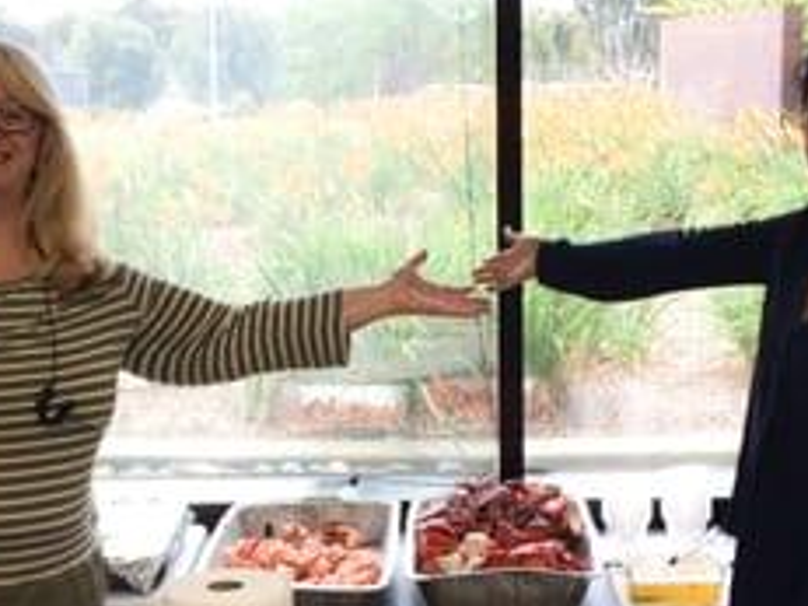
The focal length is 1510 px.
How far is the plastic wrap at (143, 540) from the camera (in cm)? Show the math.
Edges: (142, 486), (142, 595)
Physical span: about 18.9 cm
Span in pixels = 595 - 486 = 109 px
Distance = focal length * physical span / span in pixels = 1510 * 18.9 / 109 = 261.8 cm
